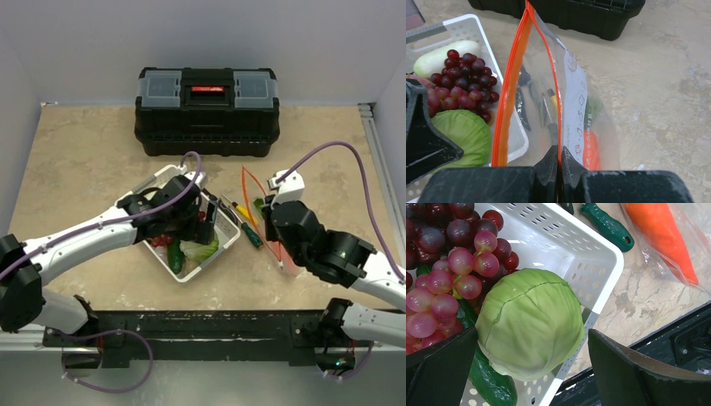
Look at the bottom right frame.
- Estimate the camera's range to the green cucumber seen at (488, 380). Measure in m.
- ~0.180 m
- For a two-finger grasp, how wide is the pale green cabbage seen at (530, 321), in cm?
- ~8.4 cm
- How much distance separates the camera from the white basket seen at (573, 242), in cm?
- ~20.2 cm
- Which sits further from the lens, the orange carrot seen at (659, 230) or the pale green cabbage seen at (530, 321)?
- the orange carrot
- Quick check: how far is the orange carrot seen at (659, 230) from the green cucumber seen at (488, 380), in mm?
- ~288 mm
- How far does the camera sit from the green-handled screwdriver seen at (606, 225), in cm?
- ~24.0 cm
